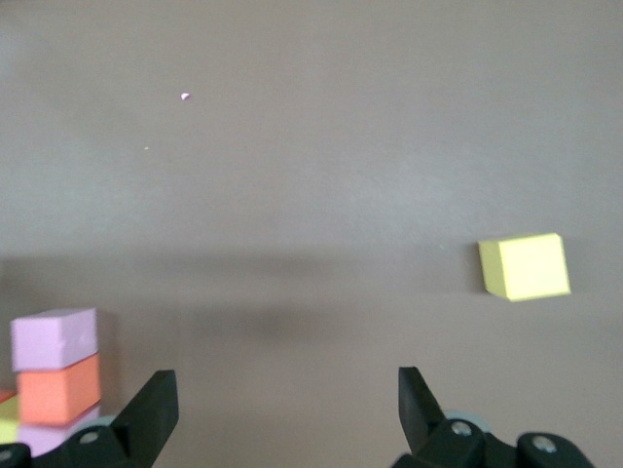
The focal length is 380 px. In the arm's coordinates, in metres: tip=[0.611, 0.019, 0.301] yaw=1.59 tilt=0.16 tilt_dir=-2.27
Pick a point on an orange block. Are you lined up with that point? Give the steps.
Orange block: at (53, 395)
Going straight down, the gripper lands at: (333, 282)
Offset right in the picture ≈ -0.323 m
Offset up in the picture ≈ -0.126 m
Picture right, in the arm's axes = (cos(yaw), sin(yaw)) = (cos(1.59), sin(1.59)) = (-0.019, 1.000)
Picture up, in the arm's axes = (-sin(yaw), cos(yaw)) = (-1.000, -0.019)
Move = offset right * picture right + offset up * picture up = -0.323 * (-0.019, 1.000) + (-0.126) * (-1.000, -0.019) = (0.132, -0.321) m
Goal = tip + move = (0.611, 0.019) + (0.132, -0.321) = (0.743, -0.302) m
Length of the move = sqrt(0.132^2 + (-0.321)^2) = 0.347 m
Lined up (within 0.02 m)? 0.347 >= 0.02, so no
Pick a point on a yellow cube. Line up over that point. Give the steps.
Yellow cube: at (524, 268)
Going straight down, the gripper lands at: (333, 282)
Offset right in the picture ≈ 0.196 m
Offset up in the picture ≈ 0.023 m
Picture right, in the arm's axes = (cos(yaw), sin(yaw)) = (cos(1.59), sin(1.59)) = (-0.019, 1.000)
Picture up, in the arm's axes = (-sin(yaw), cos(yaw)) = (-1.000, -0.019)
Move = offset right * picture right + offset up * picture up = 0.196 * (-0.019, 1.000) + 0.023 * (-1.000, -0.019) = (-0.027, 0.196) m
Goal = tip + move = (0.611, 0.019) + (-0.027, 0.196) = (0.584, 0.215) m
Length of the move = sqrt((-0.027)^2 + 0.196^2) = 0.198 m
Already lined up (within 0.02 m)? 0.198 >= 0.02, so no
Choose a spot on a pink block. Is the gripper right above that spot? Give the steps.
Pink block: at (54, 338)
Going straight down, the gripper lands at: (333, 282)
Offset right in the picture ≈ -0.318 m
Offset up in the picture ≈ -0.059 m
Picture right, in the arm's axes = (cos(yaw), sin(yaw)) = (cos(1.59), sin(1.59)) = (-0.019, 1.000)
Picture up, in the arm's axes = (-sin(yaw), cos(yaw)) = (-1.000, -0.019)
Move = offset right * picture right + offset up * picture up = -0.318 * (-0.019, 1.000) + (-0.059) * (-1.000, -0.019) = (0.065, -0.317) m
Goal = tip + move = (0.611, 0.019) + (0.065, -0.317) = (0.676, -0.298) m
Length of the move = sqrt(0.065^2 + (-0.317)^2) = 0.324 m
Lined up (within 0.02 m)? 0.324 >= 0.02, so no
